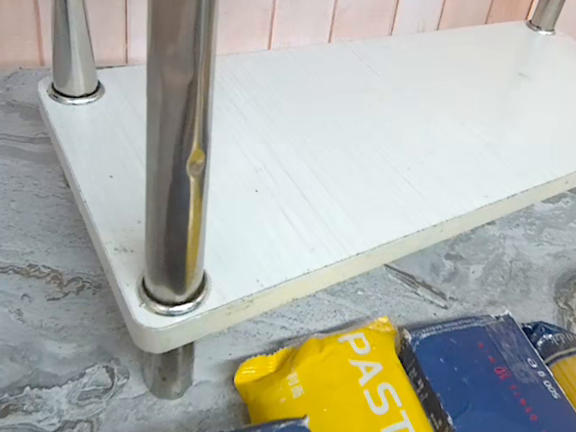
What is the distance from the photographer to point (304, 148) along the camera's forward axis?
1.155ft

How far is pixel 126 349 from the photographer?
318 mm

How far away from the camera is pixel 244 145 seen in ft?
1.13

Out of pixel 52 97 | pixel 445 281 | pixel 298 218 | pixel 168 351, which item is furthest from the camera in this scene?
pixel 445 281

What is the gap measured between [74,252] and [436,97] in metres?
0.27

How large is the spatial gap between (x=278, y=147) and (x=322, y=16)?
29.7 centimetres

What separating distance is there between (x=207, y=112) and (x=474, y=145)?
9.46 inches

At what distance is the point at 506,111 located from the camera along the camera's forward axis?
0.42 metres

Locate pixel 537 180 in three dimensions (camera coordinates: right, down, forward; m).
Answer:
(0.166, -0.022, 0.365)

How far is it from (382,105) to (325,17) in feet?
0.77

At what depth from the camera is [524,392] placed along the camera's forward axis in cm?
28.1

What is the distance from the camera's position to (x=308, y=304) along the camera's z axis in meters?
0.35

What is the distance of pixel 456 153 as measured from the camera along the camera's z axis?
374mm

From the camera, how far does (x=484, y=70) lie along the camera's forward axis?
1.541 ft

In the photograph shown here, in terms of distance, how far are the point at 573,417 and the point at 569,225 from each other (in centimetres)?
20.5

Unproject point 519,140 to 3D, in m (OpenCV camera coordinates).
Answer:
(0.169, -0.051, 0.398)

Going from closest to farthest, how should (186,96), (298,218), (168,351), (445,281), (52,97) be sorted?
(186,96) → (168,351) → (298,218) → (52,97) → (445,281)

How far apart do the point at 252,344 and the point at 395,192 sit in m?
0.11

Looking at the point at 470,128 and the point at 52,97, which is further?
the point at 470,128

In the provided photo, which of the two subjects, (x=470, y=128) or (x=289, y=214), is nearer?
(x=289, y=214)

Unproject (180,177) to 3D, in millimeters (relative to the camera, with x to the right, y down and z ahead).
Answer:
(-38, -14, 216)

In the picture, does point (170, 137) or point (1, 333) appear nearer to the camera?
point (170, 137)

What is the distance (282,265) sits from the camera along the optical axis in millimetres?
283
